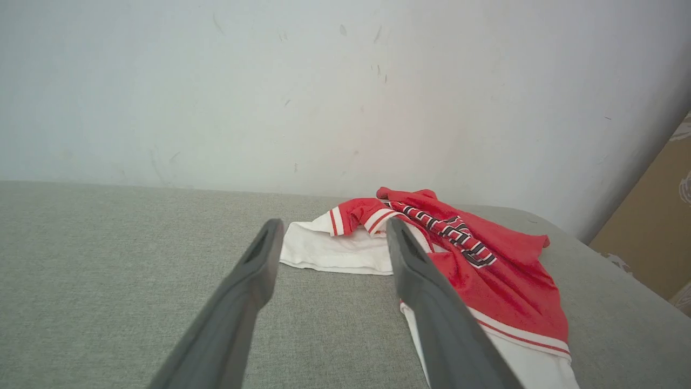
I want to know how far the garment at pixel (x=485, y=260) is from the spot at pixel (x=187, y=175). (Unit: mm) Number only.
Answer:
525
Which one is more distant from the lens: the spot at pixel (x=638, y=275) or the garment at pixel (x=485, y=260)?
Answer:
spot at pixel (x=638, y=275)
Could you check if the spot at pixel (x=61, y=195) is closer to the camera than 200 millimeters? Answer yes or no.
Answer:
no
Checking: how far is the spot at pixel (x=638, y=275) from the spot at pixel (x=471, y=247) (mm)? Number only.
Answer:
882
